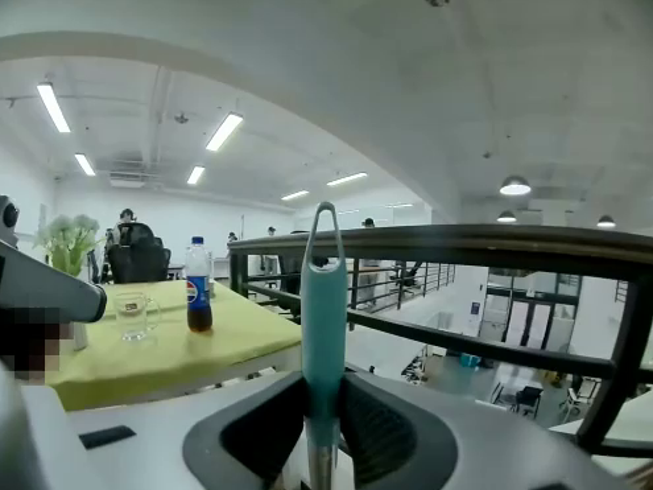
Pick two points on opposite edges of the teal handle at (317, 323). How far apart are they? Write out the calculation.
Physical span: about 1.9 cm
Endpoints: (302, 323), (344, 323)
Apparent span = 344 - 302 = 42 px
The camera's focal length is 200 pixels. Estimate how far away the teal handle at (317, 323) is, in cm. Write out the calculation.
Depth = focal length * physical span / apparent span = 200 * 1.9 / 42 = 9.0 cm
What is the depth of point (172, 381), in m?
0.263
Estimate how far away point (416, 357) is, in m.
3.997
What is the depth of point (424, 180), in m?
3.027
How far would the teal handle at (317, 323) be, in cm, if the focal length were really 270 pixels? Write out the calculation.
Depth = focal length * physical span / apparent span = 270 * 1.9 / 42 = 12.2 cm
